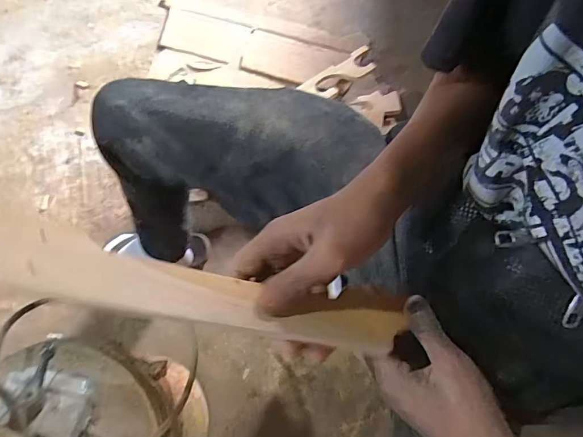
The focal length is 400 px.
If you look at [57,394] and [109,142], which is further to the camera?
[109,142]

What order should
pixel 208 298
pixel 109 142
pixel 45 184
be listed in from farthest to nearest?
pixel 45 184 → pixel 109 142 → pixel 208 298

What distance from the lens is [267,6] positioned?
43.58 inches

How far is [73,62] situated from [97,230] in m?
0.498

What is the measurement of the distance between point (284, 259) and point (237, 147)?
218 mm

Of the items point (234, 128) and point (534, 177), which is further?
point (234, 128)

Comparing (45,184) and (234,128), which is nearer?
(234,128)

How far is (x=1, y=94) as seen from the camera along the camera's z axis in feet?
3.372

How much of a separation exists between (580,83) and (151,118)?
0.387m

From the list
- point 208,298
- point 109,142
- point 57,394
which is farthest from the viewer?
point 109,142

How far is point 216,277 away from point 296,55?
36.99 inches

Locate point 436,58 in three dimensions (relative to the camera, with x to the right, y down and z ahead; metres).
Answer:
(0.115, -0.128, 0.322)

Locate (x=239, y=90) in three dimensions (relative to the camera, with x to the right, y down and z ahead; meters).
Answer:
(-0.064, -0.155, 0.477)

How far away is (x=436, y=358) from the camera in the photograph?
0.272 metres

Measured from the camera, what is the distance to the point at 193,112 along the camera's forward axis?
0.444 m

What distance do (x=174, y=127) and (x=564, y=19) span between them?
357 millimetres

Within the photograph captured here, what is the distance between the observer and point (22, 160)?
0.974m

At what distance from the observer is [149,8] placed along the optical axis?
111.1 cm

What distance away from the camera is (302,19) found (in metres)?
1.092

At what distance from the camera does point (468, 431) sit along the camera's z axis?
0.830ft

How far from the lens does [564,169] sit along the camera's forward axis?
24.3cm

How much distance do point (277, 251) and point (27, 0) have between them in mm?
1344

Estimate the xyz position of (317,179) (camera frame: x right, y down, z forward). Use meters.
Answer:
(0.029, -0.044, 0.446)
